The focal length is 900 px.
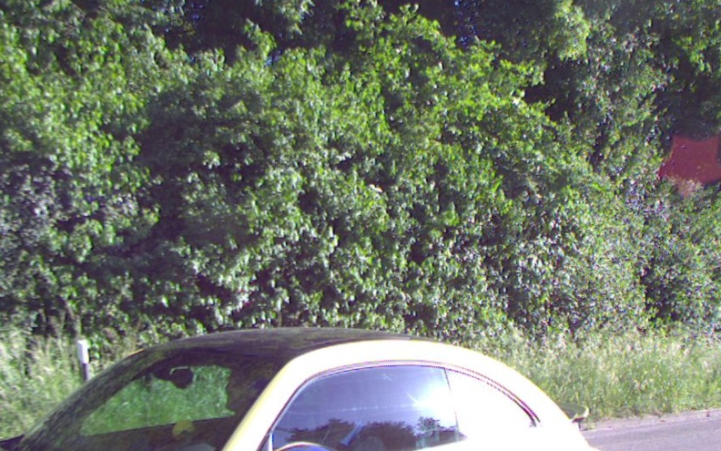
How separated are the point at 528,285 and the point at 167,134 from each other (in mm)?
7330

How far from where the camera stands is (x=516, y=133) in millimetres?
18418

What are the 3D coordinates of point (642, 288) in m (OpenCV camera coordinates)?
(6.36, 1.41, 21.03)

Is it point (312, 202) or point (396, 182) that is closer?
point (312, 202)

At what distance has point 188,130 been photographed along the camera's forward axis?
12.7 meters

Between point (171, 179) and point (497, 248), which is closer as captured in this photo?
point (171, 179)

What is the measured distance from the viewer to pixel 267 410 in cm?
377

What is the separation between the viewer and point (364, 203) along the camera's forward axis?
14044 mm

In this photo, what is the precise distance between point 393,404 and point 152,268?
8.55 m

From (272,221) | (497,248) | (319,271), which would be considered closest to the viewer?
(272,221)

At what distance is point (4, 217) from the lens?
10684mm

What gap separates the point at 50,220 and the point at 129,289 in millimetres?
1283

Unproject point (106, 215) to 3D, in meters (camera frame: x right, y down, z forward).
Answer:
(-3.29, -0.13, 11.57)

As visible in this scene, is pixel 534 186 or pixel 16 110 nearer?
pixel 16 110

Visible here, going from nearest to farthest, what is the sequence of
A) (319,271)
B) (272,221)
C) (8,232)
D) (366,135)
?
(8,232) → (272,221) → (319,271) → (366,135)

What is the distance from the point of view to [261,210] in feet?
39.3

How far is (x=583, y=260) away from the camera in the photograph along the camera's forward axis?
59.8 ft

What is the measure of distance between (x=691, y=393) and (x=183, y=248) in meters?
10.1

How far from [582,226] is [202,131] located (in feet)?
29.3

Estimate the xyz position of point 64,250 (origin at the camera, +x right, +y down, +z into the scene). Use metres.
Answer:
(-3.77, 0.29, 11.25)

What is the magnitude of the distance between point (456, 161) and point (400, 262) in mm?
2307

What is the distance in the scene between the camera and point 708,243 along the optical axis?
24.0m

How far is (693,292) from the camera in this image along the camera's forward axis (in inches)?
897
